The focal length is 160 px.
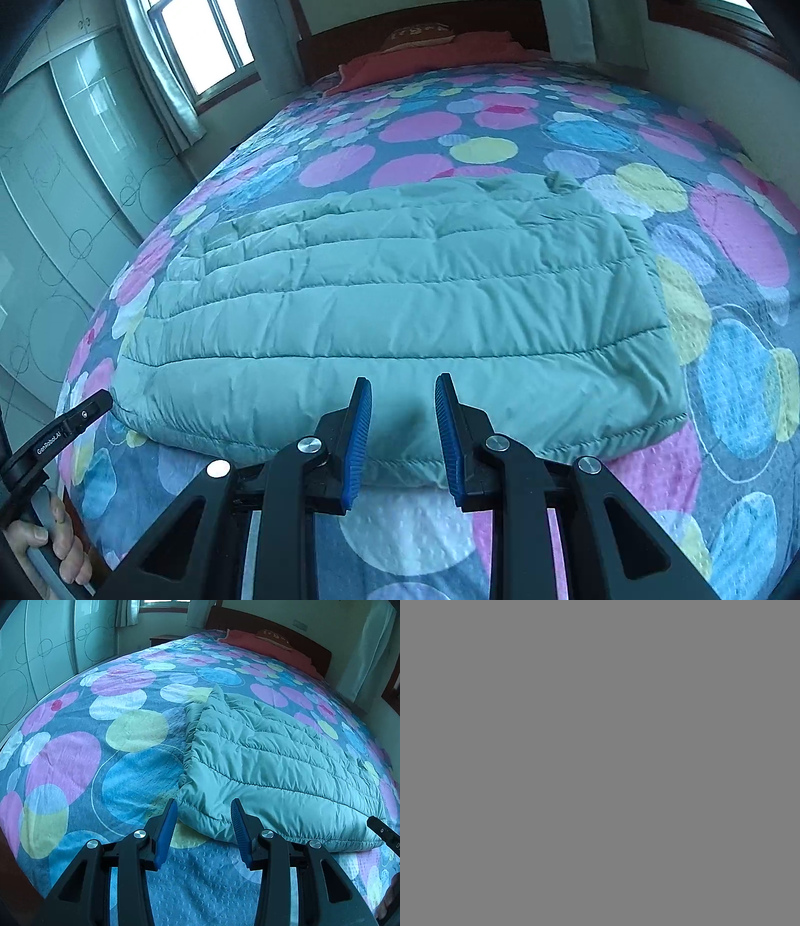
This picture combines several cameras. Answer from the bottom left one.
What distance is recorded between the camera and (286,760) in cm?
18.7

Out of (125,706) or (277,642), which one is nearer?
(125,706)

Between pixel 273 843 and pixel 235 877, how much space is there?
0.10m

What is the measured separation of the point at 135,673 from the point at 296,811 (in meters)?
0.48

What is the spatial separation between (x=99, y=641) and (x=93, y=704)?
213.2cm

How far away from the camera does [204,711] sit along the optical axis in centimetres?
23.4

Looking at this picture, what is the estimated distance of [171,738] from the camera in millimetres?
252

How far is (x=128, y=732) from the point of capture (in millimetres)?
241

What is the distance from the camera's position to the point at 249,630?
1.24 meters

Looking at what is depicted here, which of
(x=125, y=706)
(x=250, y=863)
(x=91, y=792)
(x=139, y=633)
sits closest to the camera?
(x=250, y=863)

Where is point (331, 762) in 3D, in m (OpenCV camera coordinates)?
(0.220, 0.000, 0.208)

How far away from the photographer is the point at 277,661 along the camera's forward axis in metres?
1.04

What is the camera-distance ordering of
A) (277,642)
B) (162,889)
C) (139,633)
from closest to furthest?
(162,889) → (277,642) → (139,633)

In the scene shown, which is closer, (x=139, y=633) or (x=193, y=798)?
(x=193, y=798)

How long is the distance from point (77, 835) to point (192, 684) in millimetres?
391

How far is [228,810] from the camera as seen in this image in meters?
0.16

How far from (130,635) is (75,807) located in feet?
8.06

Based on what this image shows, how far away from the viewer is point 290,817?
5.69 inches

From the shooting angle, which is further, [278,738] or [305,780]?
[278,738]

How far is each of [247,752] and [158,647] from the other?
805mm

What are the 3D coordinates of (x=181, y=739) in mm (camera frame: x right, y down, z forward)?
(-29, -37, 255)

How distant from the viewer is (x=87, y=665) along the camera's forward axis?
4.677ft

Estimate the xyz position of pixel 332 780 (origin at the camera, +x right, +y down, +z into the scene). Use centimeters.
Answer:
(19.5, 2.5, 18.0)
